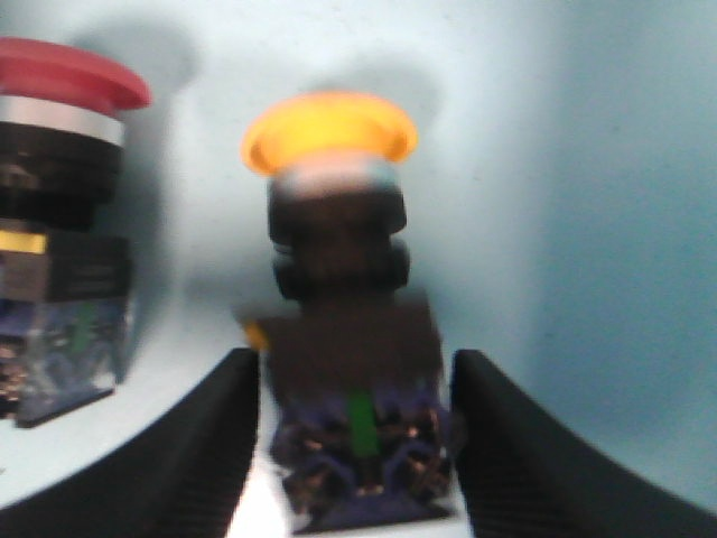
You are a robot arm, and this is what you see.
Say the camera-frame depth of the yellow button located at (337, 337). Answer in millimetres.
101mm

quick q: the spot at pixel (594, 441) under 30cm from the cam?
yes

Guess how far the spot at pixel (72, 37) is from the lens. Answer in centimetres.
16cm

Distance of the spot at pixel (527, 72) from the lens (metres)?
0.15m

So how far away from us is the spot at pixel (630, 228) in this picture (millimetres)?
146mm

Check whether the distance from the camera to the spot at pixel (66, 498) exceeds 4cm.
yes

